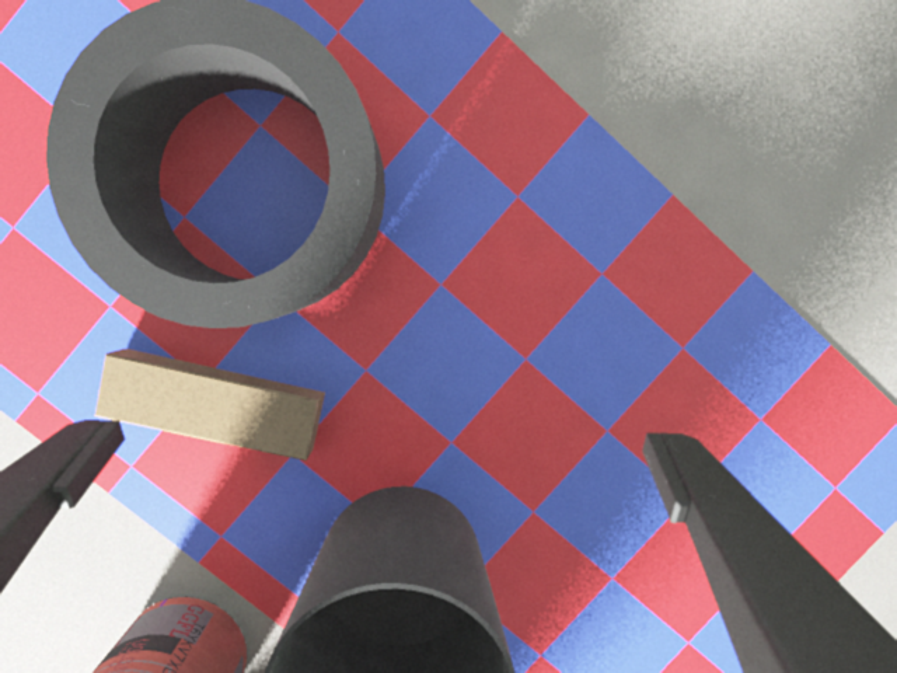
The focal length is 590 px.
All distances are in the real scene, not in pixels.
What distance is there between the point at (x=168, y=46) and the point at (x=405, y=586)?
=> 0.18 m
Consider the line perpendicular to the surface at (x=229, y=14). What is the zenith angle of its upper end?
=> 0 deg
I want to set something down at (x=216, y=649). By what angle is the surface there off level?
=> 90 deg
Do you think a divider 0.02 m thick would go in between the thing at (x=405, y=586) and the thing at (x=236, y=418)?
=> yep
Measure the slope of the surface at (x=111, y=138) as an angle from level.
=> 90 deg
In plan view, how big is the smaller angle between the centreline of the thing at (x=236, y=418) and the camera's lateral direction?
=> 13 deg
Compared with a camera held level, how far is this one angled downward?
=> 83 deg
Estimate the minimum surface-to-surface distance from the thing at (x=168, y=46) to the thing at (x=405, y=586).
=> 0.08 m
